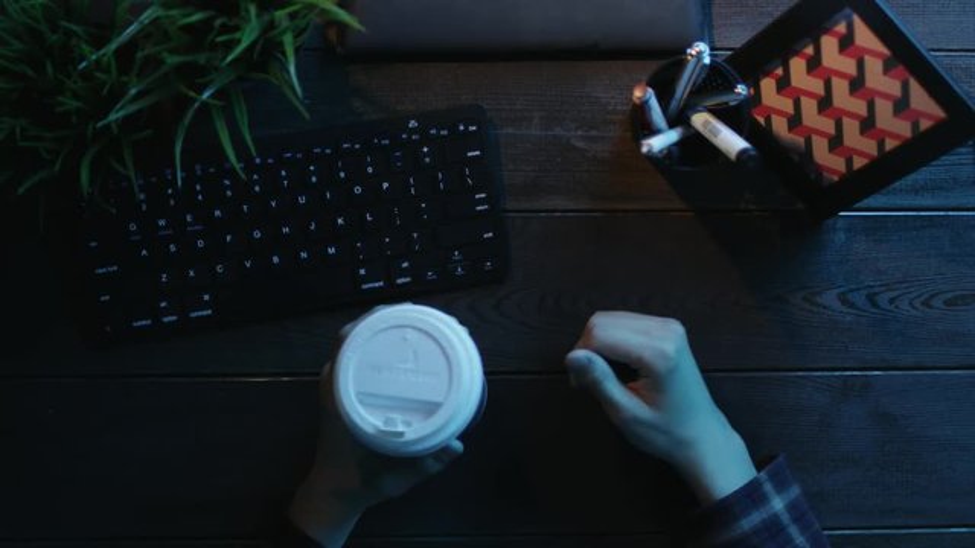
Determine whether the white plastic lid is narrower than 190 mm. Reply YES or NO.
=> YES
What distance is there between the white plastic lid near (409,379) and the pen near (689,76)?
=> approx. 256 mm
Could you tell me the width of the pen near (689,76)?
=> approx. 13 mm
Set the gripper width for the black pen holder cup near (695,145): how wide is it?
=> approx. 77 mm
